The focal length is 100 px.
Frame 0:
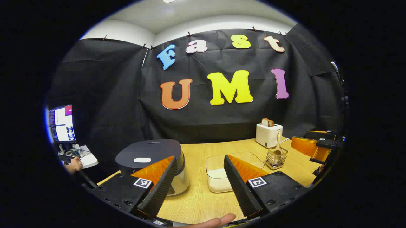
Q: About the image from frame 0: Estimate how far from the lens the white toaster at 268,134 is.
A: 492 mm
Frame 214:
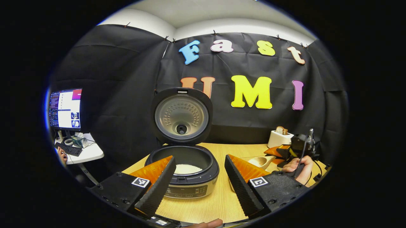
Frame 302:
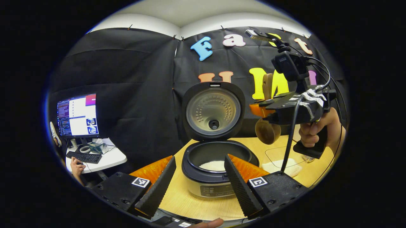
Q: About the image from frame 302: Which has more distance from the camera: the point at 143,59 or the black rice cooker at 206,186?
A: the point at 143,59
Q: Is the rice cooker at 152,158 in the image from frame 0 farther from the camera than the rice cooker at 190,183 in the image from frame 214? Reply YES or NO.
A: YES
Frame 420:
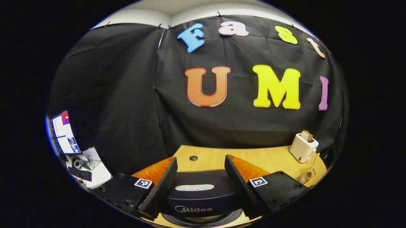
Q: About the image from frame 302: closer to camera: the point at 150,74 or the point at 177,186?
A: the point at 177,186
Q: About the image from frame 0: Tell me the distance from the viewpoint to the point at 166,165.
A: 116 mm
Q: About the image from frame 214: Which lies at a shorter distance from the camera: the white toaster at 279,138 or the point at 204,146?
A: the white toaster at 279,138
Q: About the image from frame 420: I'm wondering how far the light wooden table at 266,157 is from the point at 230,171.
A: 570 mm
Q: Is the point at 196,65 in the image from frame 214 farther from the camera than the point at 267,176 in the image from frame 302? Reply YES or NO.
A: YES
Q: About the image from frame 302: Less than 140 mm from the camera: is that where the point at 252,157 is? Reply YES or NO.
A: NO
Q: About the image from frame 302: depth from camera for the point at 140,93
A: 712 mm
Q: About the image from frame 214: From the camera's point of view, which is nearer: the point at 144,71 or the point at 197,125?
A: the point at 197,125
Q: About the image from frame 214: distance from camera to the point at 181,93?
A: 302 mm
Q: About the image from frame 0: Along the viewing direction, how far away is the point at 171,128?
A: 822 mm
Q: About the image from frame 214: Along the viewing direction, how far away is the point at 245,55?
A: 668 mm
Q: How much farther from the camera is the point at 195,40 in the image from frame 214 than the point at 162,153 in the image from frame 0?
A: 573 mm
